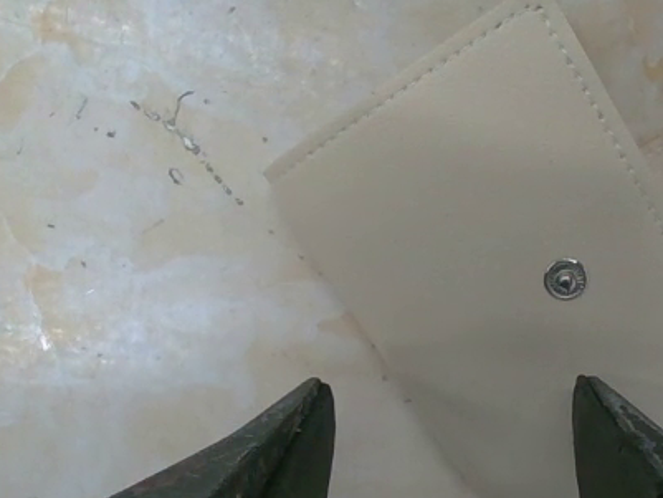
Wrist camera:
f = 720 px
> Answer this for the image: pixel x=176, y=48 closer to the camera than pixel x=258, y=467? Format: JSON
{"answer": false}
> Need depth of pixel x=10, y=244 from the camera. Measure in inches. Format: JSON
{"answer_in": 7.0}
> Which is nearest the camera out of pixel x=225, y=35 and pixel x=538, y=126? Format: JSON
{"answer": "pixel x=538, y=126"}
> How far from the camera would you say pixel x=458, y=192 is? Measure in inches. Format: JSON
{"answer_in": 5.9}
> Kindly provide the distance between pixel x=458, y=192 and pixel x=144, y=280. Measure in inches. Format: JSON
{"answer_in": 3.1}
